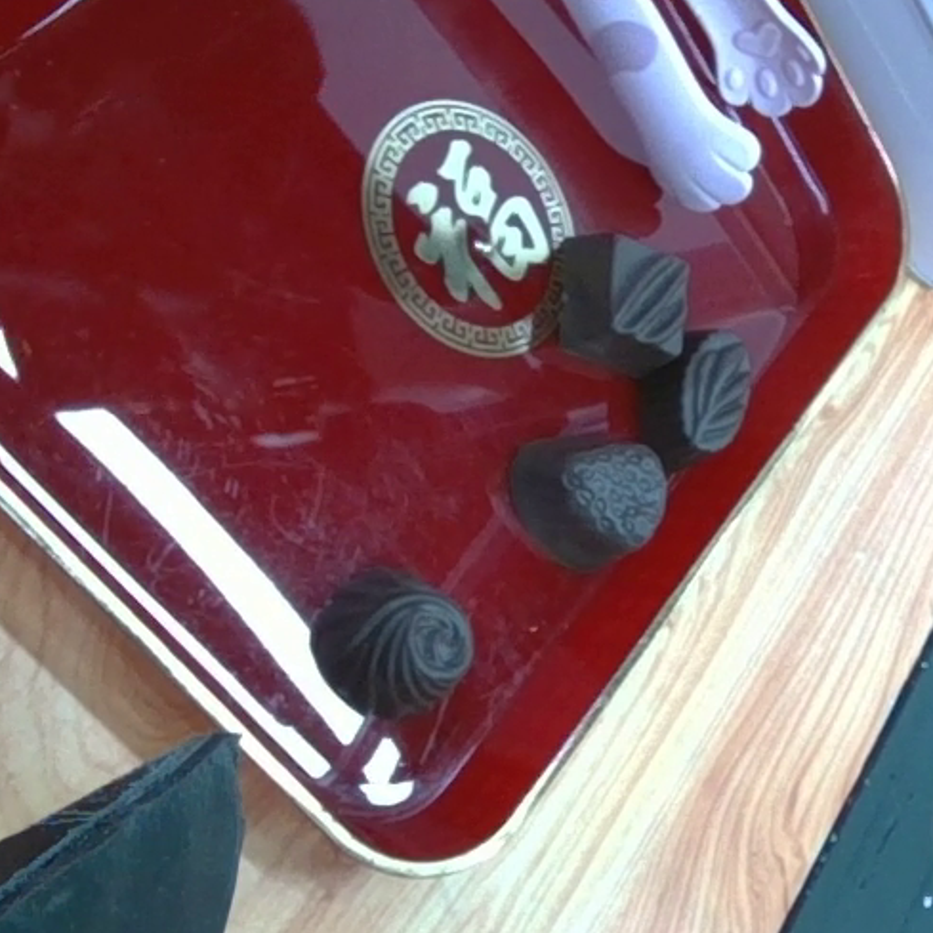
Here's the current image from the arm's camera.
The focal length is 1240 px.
Before the grasp: does the chocolate at (388, 638) fit within a 6.8 centimetres grip aperture? Write 1 for yes and 0 for no. 1
How far apart are the chocolate at (388, 638) and the red tray at (90, 208) in real space, point to point? A rough figure will do. Use a full sentence. A string stretched from the chocolate at (388, 638) to the red tray at (90, 208) would measure 9 centimetres.
What distance separates the red tray from the camera? A rough figure will do. Use a full sentence. The picture puts the red tray at a depth of 21 centimetres.
